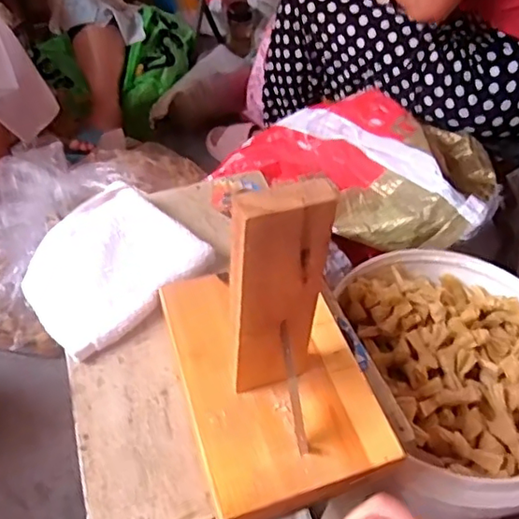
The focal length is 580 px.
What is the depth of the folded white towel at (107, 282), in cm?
55.9
